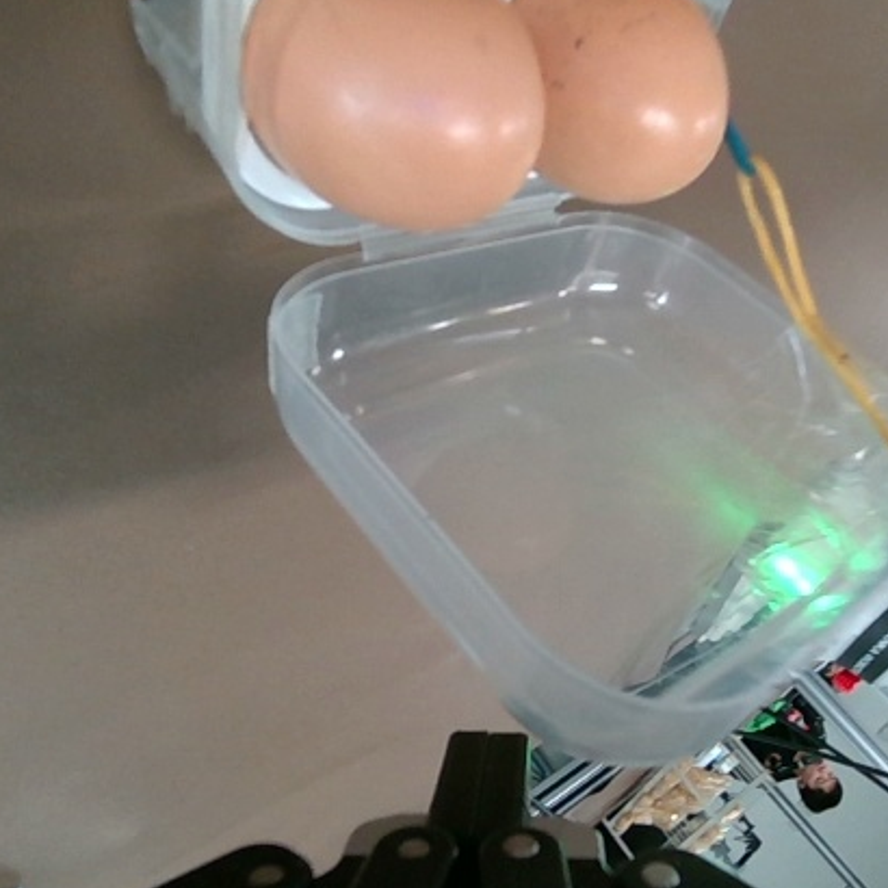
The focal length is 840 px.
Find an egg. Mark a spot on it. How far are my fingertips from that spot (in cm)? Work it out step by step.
Where the fingertips would meet: at (487, 781), depth: about 16.4 cm
Egg: at (390, 81), depth: about 11.3 cm
Ahead = object depth - fingertip depth = 11.3 - 16.4 = -5.1 cm
Right of the fingertips: about -1.0 cm
Down from the fingertips: about -11.4 cm
Distance = sqrt(ahead^2 + right^2 + down^2) = sqrt((-5.1)^2 + (-1.0)^2 + (-11.4)^2) = 12.5 cm
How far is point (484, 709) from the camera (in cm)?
57.3
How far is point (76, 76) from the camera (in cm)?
13.5
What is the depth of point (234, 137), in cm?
12.2
